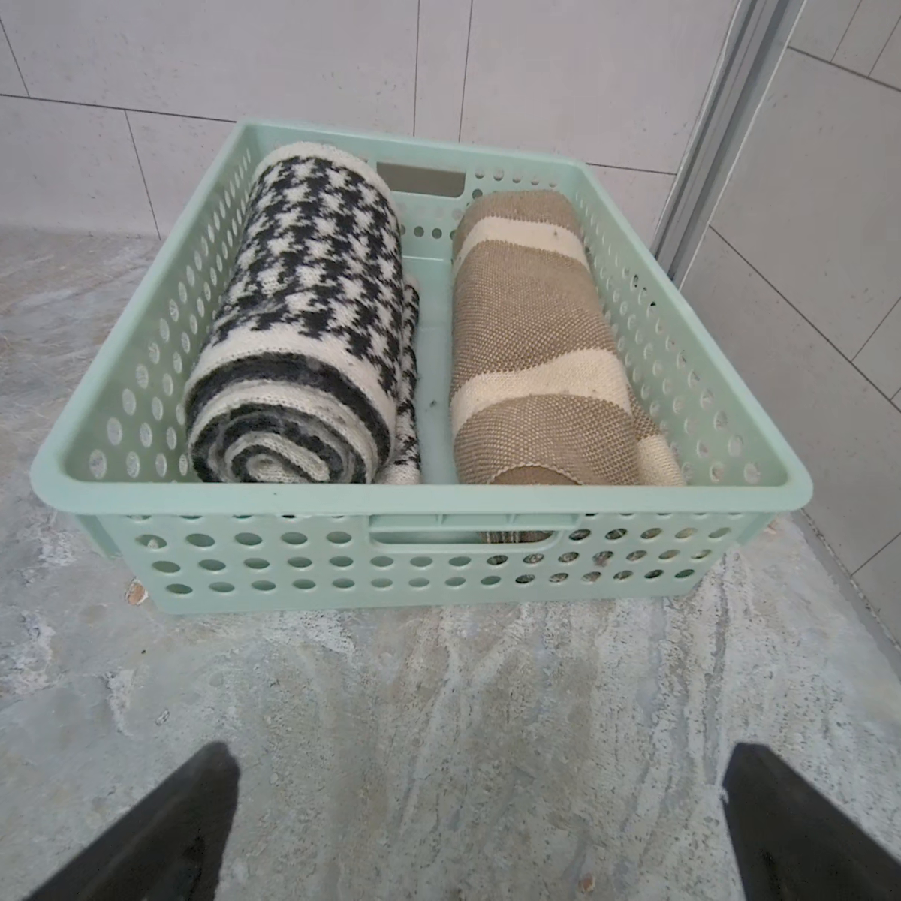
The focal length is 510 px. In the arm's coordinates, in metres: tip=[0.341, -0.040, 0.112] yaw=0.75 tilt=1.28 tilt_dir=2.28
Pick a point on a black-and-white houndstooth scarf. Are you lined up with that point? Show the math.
Black-and-white houndstooth scarf: pixel (303, 377)
Where the gripper would land if lowered straight down: (449, 871)
Error right in the picture ≈ -0.070 m
Error up in the picture ≈ 0.130 m
Picture right, in the arm's axes = (cos(yaw), sin(yaw)) = (cos(0.75), sin(0.75)) = (0.732, 0.682)
Picture up, in the arm's axes = (-sin(yaw), cos(yaw)) = (-0.682, 0.732)
Move = error right × picture right + error up × picture up = -0.070 × (0.732, 0.682) + 0.130 × (-0.682, 0.732) = (-0.140, 0.047) m
Target = tip + move = (0.341, -0.040) + (-0.140, 0.047) = (0.201, 0.007) m
Distance to move = √((-0.140)² + 0.047²) = 0.148 m
Lined up (within 0.02 m)? 0.148 ≥ 0.02, so no
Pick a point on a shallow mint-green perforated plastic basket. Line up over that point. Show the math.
Shallow mint-green perforated plastic basket: pixel (218, 546)
Where the gripper would land if lowered straight down: (449, 871)
Error right in the picture ≈ -0.085 m
Error up in the picture ≈ 0.070 m
Picture right, in the arm's axes = (cos(yaw), sin(yaw)) = (cos(0.75), sin(0.75)) = (0.732, 0.682)
Picture up, in the arm's axes = (-sin(yaw), cos(yaw)) = (-0.682, 0.732)
Move = error right × picture right + error up × picture up = -0.085 × (0.732, 0.682) + 0.070 × (-0.682, 0.732) = (-0.110, -0.007) m
Target = tip + move = (0.341, -0.040) + (-0.110, -0.007) = (0.231, -0.047) m
Distance to move = √((-0.110)² + (-0.007)²) = 0.110 m
Lined up before the move (within 0.02 m)? 0.110 ≥ 0.02, so no
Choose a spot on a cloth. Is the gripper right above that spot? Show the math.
Cloth: pixel (549, 417)
Where the gripper would land if lowered straight down: (449, 871)
Error right in the picture ≈ 0.030 m
Error up in the picture ≈ 0.136 m
Picture right, in the arm's axes = (cos(yaw), sin(yaw)) = (cos(0.75), sin(0.75)) = (0.732, 0.682)
Picture up, in the arm's axes = (-sin(yaw), cos(yaw)) = (-0.682, 0.732)
Move = error right × picture right + error up × picture up = 0.030 × (0.732, 0.682) + 0.136 × (-0.682, 0.732) = (-0.071, 0.120) m
Target = tip + move = (0.341, -0.040) + (-0.071, 0.120) = (0.270, 0.080) m
Distance to move = √((-0.071)² + 0.120²) = 0.139 m
Lined up (within 0.02 m)? 0.139 ≥ 0.02, so no
